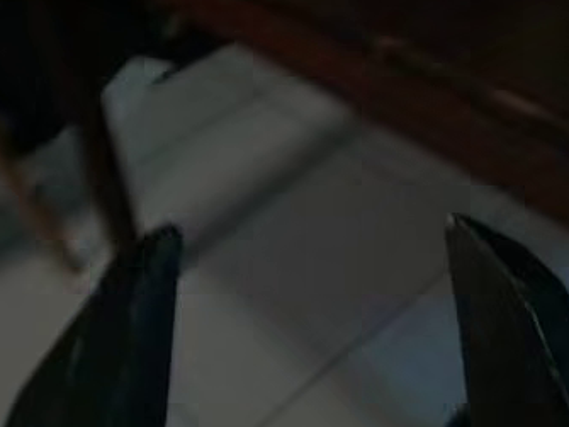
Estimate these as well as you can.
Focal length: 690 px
Depth order question: does point (x=50, y=414) come after point (x=352, y=407) going away from the camera?
A. Yes
B. No
Answer: B
Need the farther of point (x=33, y=400) and point (x=459, y=244) from the camera.
A. point (x=459, y=244)
B. point (x=33, y=400)
Answer: A
Between point (x=67, y=402) and point (x=381, y=46), which is nearer the lens?
A. point (x=67, y=402)
B. point (x=381, y=46)
Answer: A
Tell me the distance between the camera and point (x=292, y=383).
A. 91 cm
B. 47 cm
Answer: A
